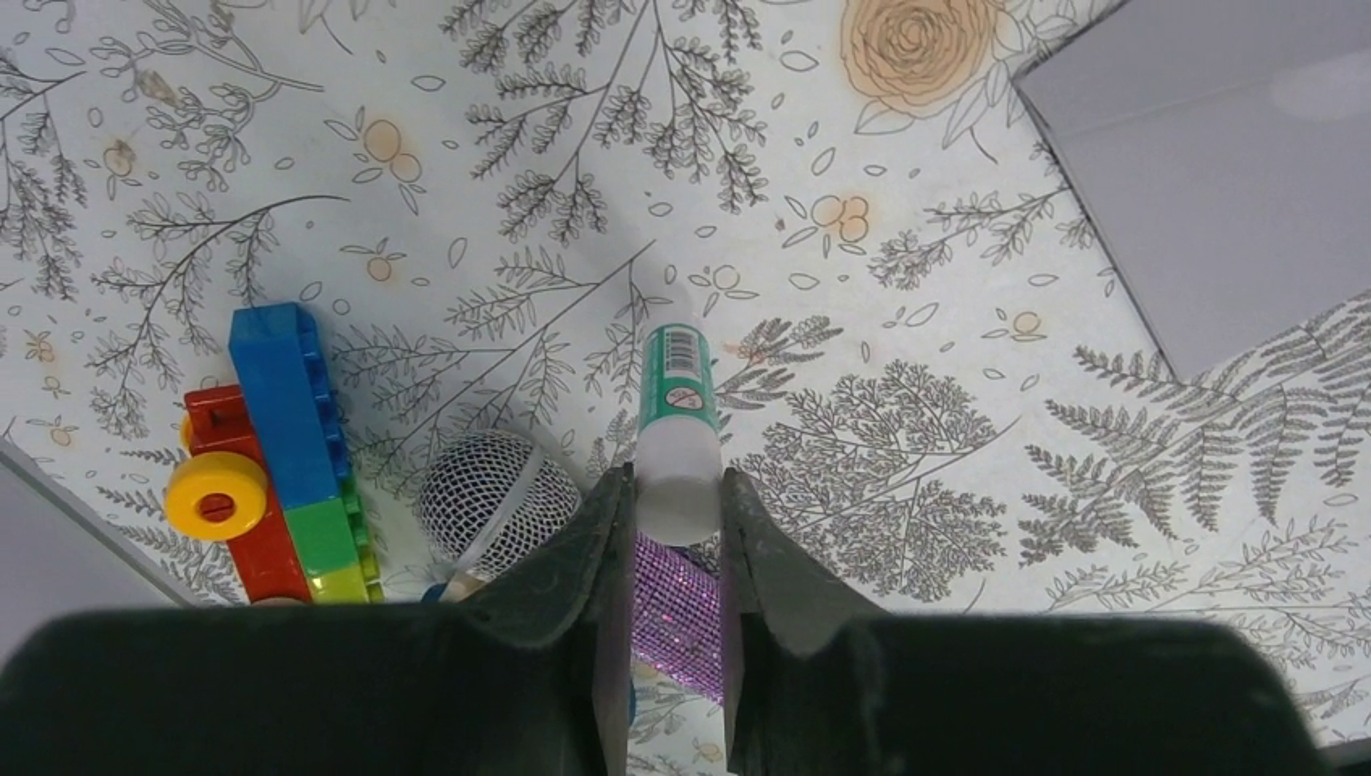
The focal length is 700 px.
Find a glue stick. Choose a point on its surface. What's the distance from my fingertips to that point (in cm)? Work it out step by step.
Where the fingertips would meet: at (678, 483), depth ≈ 14.9 cm
Glue stick: at (678, 468), depth ≈ 14.2 cm
Forward = object depth − fingertip depth = 14.2 − 14.9 = -0.7 cm
Right of the fingertips ≈ 0.0 cm
Down from the fingertips ≈ -0.4 cm
Total distance = √(forward² + right² + down²) = √((-0.7)² + 0.0² + (-0.4)²) = 0.8 cm
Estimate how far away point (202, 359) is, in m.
0.259
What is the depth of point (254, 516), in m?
0.222
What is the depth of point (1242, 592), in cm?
25.4
